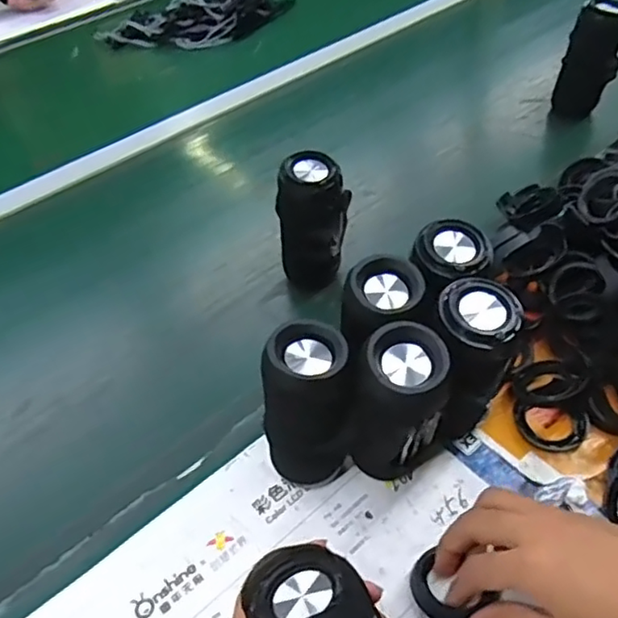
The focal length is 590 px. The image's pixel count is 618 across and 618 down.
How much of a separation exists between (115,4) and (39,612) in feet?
4.323

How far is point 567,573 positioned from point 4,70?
59.20 inches

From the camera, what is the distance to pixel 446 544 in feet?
1.384

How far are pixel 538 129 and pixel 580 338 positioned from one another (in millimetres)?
471

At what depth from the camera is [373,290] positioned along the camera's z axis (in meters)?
0.451

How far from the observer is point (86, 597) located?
0.457 meters

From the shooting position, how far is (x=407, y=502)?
49.1 centimetres

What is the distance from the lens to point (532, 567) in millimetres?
355

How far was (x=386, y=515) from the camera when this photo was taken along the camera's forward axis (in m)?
0.484

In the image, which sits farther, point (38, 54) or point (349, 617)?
point (38, 54)

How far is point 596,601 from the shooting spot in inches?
13.44

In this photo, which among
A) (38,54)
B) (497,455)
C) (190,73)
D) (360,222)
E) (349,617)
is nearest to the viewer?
(349,617)

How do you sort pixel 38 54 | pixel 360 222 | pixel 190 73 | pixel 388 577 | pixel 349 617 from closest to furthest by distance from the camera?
pixel 349 617 → pixel 388 577 → pixel 360 222 → pixel 190 73 → pixel 38 54

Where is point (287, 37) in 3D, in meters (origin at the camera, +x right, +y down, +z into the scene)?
(-0.051, -0.643, 1.405)

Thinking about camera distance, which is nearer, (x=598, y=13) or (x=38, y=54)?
(x=598, y=13)

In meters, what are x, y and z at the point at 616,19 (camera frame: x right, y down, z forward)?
(0.411, -0.386, 0.793)

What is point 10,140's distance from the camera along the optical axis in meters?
1.490

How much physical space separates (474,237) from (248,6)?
95.4 cm

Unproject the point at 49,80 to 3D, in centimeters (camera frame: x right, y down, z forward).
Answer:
(-62.2, -54.9, 142.4)

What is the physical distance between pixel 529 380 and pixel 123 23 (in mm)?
1121

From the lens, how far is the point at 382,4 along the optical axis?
5.707 feet

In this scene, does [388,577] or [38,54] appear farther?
[38,54]

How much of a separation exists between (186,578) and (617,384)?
405mm
